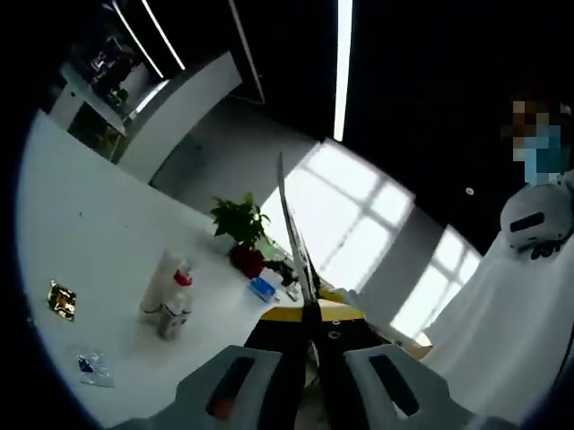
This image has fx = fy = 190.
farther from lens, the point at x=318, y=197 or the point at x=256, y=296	The point at x=318, y=197.
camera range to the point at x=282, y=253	7.5 ft.
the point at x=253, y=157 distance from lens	8.8 ft.
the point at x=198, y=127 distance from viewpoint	9.2 ft.
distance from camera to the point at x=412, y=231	7.9 ft.
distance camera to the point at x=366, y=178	8.7 ft.
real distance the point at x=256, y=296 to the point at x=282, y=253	4.7 ft.
